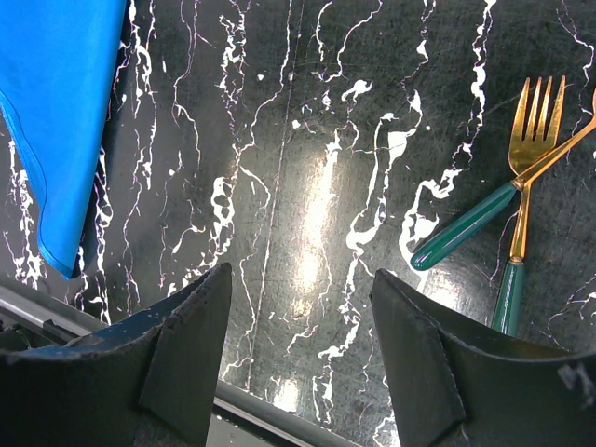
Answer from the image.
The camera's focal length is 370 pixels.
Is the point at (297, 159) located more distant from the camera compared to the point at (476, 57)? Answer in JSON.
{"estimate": true}
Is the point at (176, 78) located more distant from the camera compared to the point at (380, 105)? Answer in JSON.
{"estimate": true}
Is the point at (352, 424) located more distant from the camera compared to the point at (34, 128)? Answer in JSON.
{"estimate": false}
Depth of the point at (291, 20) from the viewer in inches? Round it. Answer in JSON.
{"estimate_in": 11}
